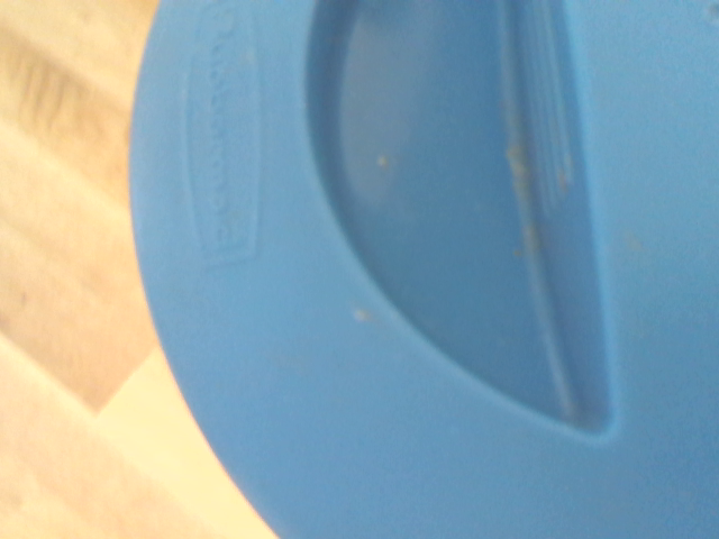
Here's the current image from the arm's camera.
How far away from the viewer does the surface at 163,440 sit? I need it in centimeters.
Roughly 37.3 cm.
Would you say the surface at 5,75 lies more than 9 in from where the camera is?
yes
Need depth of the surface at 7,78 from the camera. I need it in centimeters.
Depth: 40.5 cm.
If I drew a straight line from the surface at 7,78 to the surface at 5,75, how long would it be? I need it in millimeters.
About 2 mm.
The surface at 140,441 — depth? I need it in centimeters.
37.4 cm or so.
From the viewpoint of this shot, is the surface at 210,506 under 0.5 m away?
yes
